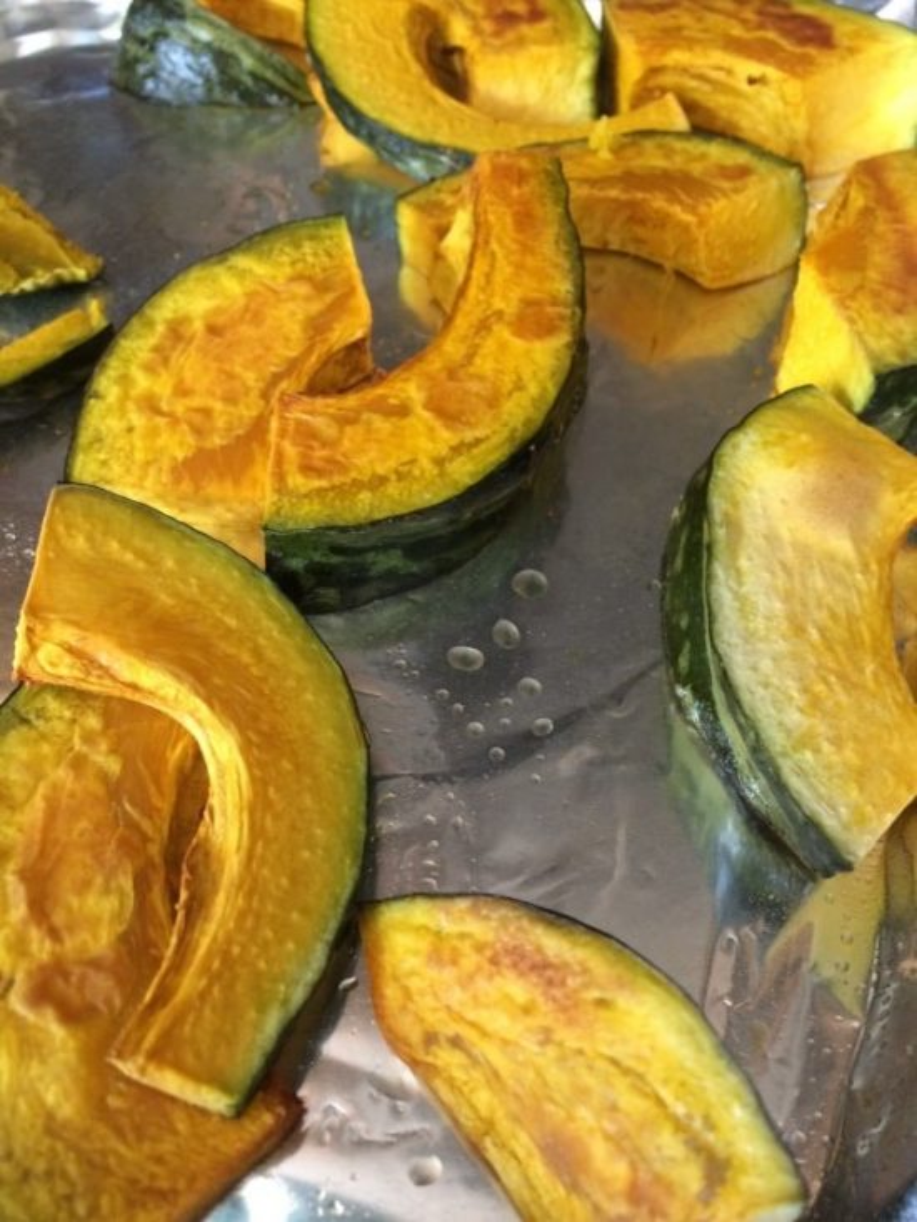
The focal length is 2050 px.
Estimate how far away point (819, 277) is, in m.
0.492
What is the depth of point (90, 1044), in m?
0.373
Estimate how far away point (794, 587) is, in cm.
42.9
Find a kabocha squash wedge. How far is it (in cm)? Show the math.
Location: (255, 771)
Edges: (145, 505), (245, 1096)
Span in pixels = sqrt((245 - 145)^2 + (1096 - 505)^2) = 599 px
Actual span ≈ 11.5 cm
Depth = focal length * actual span / span in pixels = 2050 * 11.5 / 599 = 39.4 cm
